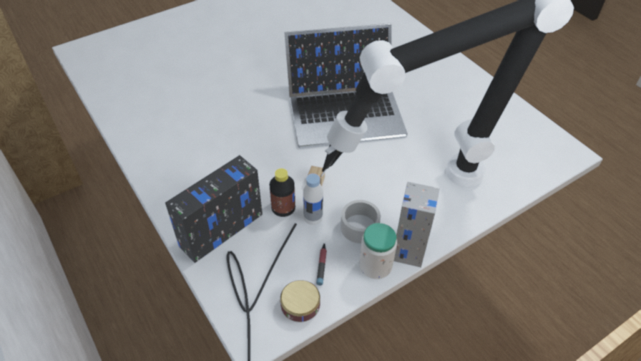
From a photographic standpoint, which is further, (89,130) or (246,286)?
(89,130)

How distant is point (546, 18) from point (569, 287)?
1.26m

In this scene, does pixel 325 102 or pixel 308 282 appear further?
pixel 325 102

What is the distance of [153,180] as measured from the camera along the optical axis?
144.4 centimetres

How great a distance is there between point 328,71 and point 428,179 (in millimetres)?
432

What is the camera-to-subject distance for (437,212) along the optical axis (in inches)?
54.47

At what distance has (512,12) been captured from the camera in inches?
43.04

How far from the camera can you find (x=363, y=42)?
1601mm

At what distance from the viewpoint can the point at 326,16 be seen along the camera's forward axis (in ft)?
6.33

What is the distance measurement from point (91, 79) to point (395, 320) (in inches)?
49.19

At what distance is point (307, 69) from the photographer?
1.61 m

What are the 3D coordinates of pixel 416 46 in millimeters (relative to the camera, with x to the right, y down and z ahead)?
(187, -262, 1112)

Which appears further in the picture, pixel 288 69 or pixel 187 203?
pixel 288 69

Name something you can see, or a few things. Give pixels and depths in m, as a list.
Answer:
- can [300,301]: 1.183 m
- marker [321,265]: 1.264 m
- laptop [334,82]: 1.639 m
- box [215,208]: 1.219 m

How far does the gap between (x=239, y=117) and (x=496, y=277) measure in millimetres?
1118

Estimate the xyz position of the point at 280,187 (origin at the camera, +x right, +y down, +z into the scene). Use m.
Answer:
(-0.091, 0.016, 1.300)

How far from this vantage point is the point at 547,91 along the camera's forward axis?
2.75 meters

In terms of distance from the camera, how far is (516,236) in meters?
2.19
